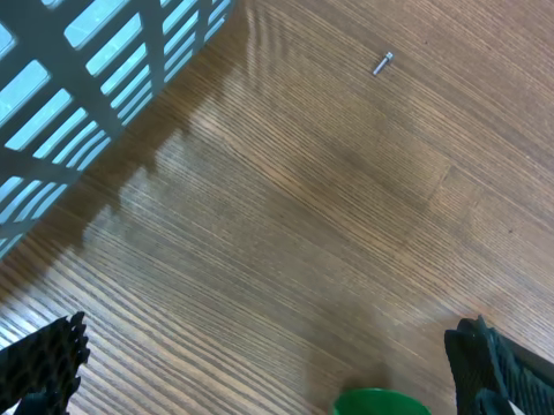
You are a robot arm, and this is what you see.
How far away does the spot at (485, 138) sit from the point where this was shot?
approximately 0.322 metres
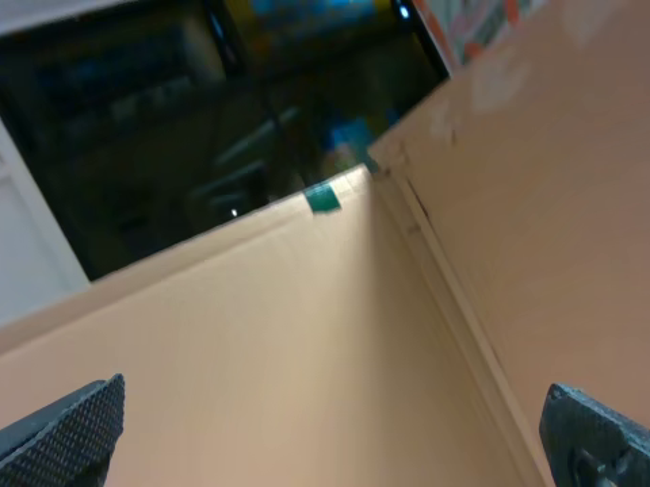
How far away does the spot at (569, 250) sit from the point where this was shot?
approximately 0.491 metres
